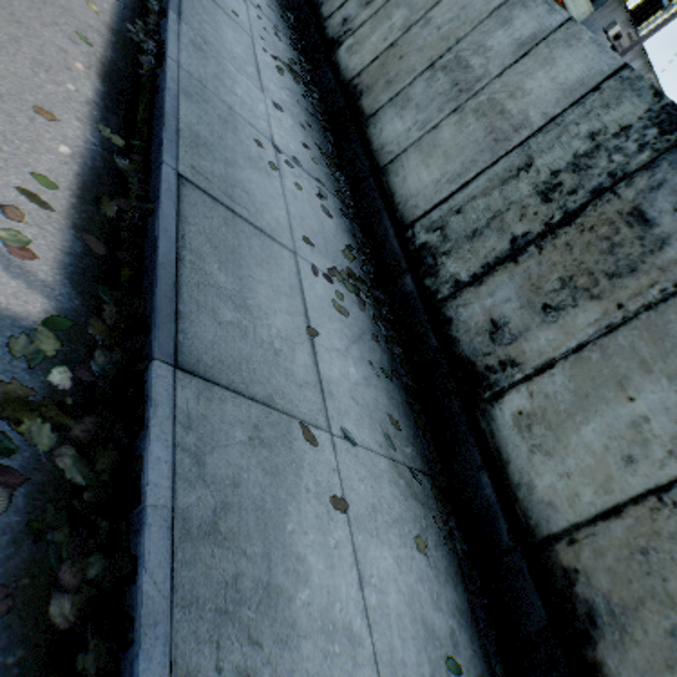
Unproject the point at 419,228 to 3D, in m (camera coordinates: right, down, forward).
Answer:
(0.94, -1.30, 6.58)

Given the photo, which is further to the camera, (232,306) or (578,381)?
(578,381)

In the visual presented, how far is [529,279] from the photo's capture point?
17.6ft

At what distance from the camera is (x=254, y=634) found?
2799 millimetres

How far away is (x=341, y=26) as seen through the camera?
32.4 ft

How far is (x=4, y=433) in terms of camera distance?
2.56 m

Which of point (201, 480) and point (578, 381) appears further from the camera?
point (578, 381)

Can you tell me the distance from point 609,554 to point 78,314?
3.78m

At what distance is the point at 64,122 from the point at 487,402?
13.3 feet

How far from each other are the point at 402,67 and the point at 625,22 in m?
18.1

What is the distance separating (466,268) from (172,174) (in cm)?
307

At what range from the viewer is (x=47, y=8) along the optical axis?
181 inches

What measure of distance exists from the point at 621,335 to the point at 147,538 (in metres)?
3.78

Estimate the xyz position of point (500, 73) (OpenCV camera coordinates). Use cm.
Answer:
(198, -326, 668)

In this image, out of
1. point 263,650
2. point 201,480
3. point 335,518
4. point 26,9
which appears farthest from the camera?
point 26,9

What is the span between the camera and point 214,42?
678 centimetres

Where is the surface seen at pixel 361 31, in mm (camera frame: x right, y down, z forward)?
(388, -5262, 9311)

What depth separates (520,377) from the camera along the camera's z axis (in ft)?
16.6

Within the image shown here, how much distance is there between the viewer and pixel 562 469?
15.0 feet

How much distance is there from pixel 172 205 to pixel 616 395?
3629mm

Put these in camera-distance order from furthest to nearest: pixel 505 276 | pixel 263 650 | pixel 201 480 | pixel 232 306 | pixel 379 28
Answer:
pixel 379 28 → pixel 505 276 → pixel 232 306 → pixel 201 480 → pixel 263 650

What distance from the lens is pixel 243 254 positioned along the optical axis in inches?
179

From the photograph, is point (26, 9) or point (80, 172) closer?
point (80, 172)
